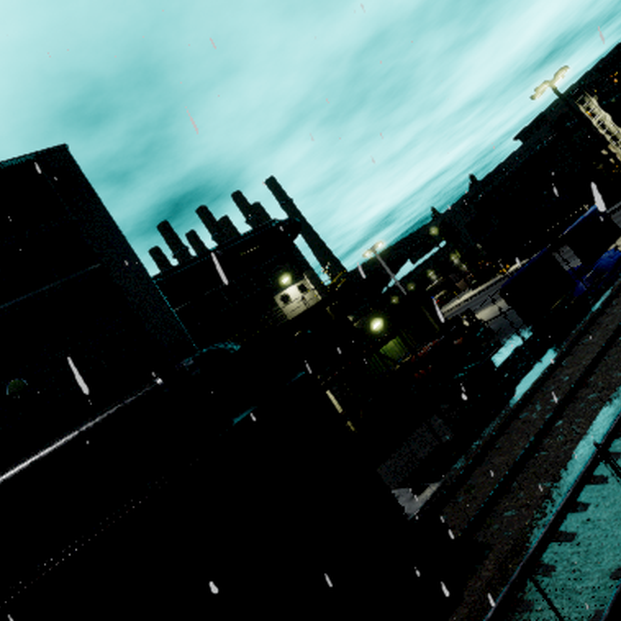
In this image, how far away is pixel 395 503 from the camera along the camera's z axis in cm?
1059

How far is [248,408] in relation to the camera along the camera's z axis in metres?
10.6

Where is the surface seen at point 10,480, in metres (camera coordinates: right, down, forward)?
(-6.20, 3.43, 11.45)

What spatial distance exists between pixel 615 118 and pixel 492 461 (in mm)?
60465

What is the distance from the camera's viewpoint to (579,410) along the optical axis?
14.1 m

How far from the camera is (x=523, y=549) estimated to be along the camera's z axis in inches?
409

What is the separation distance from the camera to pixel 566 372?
17.2 m

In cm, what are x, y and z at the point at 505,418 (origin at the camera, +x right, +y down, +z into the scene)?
(634, 336, 1748)

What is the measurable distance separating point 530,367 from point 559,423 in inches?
273

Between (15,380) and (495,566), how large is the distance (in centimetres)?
1154

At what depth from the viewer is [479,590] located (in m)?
10.4

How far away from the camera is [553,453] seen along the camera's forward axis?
1299 centimetres

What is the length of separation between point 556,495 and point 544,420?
4031 millimetres

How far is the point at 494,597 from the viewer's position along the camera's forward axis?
977 centimetres

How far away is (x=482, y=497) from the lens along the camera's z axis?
44.0ft

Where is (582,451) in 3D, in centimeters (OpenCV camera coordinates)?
(611, 306, 1219)
